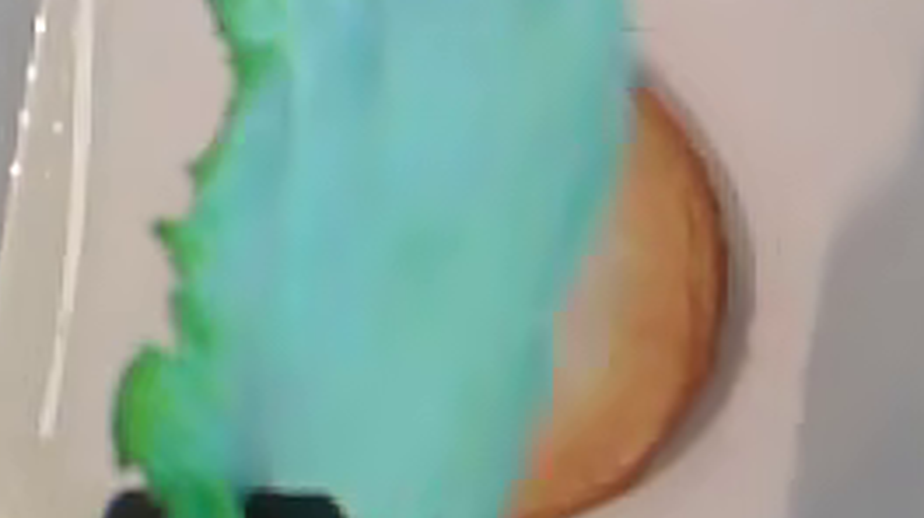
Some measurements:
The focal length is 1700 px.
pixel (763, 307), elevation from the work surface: 0 mm
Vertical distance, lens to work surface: 300 mm
